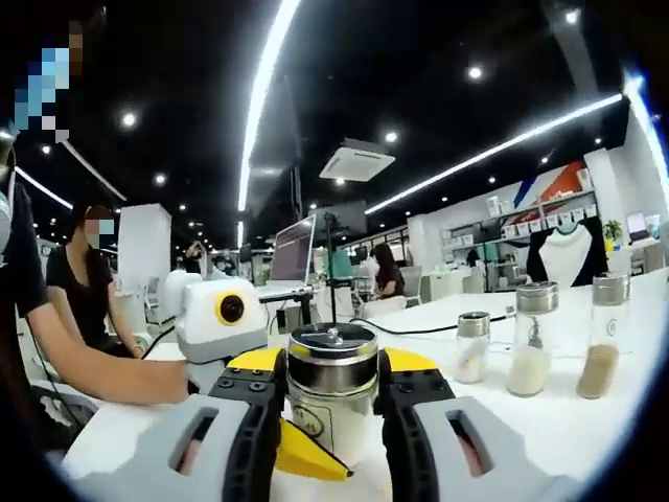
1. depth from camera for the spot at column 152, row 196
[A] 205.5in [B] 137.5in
B
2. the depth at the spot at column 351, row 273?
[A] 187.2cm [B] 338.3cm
A
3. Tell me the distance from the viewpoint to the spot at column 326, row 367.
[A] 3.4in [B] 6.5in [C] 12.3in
A
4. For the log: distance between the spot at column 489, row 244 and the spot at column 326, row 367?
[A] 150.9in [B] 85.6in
A
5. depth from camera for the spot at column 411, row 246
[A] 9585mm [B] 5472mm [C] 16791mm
B
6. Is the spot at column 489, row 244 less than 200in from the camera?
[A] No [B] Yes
B
